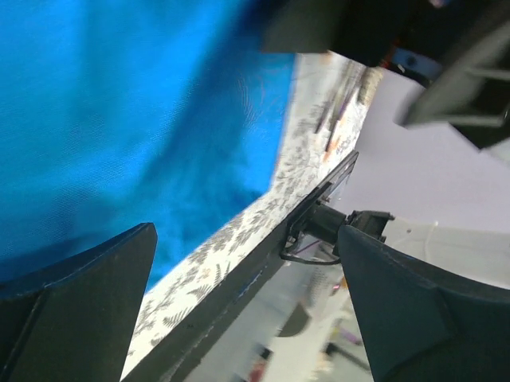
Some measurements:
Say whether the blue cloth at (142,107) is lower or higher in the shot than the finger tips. Higher.
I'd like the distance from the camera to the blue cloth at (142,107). 14 cm.
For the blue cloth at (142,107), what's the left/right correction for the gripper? Left by 5 cm.
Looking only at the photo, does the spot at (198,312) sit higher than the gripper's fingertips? No.
